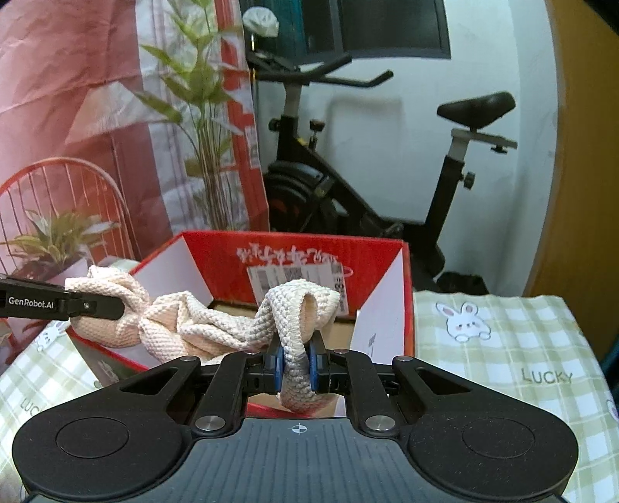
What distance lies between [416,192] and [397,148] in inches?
7.67

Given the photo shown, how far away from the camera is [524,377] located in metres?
0.253

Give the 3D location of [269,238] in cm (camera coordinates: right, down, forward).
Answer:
(-3.4, -4.0, 35.4)

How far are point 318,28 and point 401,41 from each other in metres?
0.422

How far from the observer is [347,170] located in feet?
3.910

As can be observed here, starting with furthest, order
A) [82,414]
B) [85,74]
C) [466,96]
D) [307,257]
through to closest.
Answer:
[466,96] > [85,74] > [307,257] > [82,414]

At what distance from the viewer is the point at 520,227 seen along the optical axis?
2.396 ft

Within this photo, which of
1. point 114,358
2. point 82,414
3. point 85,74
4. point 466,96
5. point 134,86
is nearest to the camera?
point 82,414

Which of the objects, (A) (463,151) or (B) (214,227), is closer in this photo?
(A) (463,151)

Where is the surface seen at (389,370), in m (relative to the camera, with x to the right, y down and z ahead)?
(0.031, 0.033, 0.088)

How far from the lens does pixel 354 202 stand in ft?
3.159

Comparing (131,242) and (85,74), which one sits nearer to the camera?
(85,74)

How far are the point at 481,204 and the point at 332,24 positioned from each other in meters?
1.036

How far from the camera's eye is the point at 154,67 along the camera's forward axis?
1.757ft

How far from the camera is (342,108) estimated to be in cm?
107.0

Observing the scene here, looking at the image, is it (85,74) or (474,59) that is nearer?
(85,74)

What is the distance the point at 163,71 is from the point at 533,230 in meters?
1.087

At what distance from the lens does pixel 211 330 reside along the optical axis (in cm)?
16.3

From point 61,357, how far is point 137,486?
1.610 ft

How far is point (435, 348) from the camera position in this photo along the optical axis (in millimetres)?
328

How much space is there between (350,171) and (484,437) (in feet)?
4.092

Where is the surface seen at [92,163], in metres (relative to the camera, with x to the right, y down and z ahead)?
(-0.462, -0.242, 0.499)

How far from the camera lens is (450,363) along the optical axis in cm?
30.3
